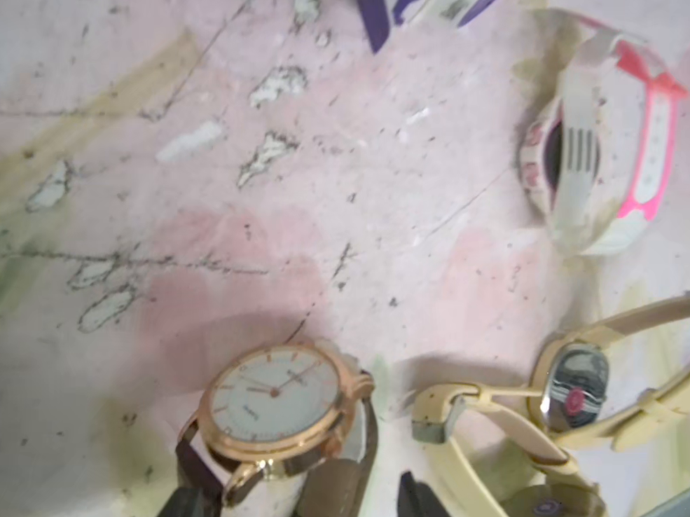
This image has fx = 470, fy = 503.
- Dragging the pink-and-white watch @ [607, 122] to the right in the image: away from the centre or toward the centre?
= away from the centre
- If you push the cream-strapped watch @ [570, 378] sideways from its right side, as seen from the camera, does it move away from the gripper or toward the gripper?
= toward the gripper
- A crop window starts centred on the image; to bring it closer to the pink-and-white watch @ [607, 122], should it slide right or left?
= right
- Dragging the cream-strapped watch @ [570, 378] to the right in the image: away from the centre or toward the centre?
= away from the centre
